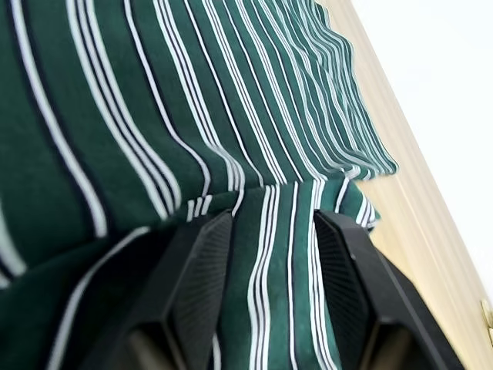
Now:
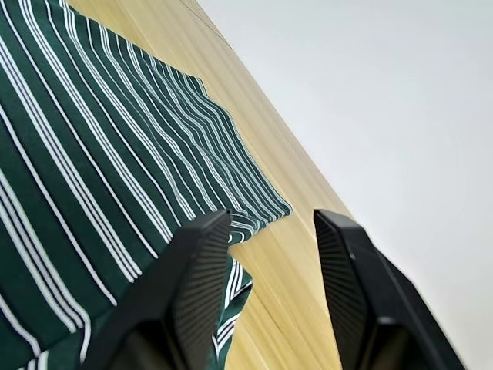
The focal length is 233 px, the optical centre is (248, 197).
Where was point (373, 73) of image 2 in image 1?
out of view
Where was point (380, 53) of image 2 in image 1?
out of view
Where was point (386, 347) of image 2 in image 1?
on the gripper
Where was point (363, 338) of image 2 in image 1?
on the gripper
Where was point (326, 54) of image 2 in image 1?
out of view
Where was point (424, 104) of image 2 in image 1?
out of view
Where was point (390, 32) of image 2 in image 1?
out of view
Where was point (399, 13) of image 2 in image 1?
out of view
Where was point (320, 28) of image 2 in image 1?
out of view
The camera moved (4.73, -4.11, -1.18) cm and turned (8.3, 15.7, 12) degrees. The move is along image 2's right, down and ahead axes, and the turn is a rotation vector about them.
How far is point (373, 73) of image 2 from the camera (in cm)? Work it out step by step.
In image 1: out of view, so can't triangulate
Depth ≈ 60.4 cm
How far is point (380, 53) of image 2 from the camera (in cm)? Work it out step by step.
In image 1: out of view, so can't triangulate
Depth ≈ 59.0 cm
